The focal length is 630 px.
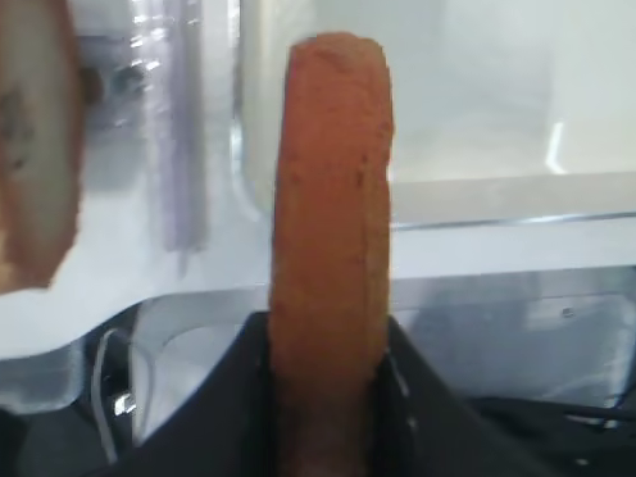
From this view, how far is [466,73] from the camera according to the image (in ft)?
0.809

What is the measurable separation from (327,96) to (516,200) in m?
0.183

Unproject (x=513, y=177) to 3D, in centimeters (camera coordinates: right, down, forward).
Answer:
(8.4, -2.6, 27.1)

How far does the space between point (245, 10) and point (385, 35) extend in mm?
54

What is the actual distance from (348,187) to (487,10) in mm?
177

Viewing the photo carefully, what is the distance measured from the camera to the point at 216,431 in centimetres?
7.9

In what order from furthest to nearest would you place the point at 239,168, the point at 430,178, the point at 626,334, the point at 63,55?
the point at 626,334 → the point at 430,178 → the point at 239,168 → the point at 63,55

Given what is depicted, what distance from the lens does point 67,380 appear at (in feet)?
3.009

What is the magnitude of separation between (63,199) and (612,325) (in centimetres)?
55.0

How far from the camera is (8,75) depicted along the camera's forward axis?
5.87 inches

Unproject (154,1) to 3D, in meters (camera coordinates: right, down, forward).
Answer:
(-0.058, -0.084, 0.218)

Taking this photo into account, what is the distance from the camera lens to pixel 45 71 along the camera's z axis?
0.178 m

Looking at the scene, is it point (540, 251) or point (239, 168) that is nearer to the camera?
point (239, 168)

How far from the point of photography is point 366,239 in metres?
0.090

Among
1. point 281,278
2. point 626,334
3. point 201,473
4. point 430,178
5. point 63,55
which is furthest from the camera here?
point 626,334

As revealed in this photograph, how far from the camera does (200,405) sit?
0.280ft

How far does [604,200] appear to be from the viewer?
265 millimetres

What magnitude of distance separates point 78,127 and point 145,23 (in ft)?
0.145

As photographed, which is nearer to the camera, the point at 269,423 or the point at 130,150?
the point at 269,423

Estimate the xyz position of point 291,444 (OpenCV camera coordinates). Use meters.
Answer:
(-0.004, 0.032, 0.100)

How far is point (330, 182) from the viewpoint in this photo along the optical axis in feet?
0.299

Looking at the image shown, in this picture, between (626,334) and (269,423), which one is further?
(626,334)

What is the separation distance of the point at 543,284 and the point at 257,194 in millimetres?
404
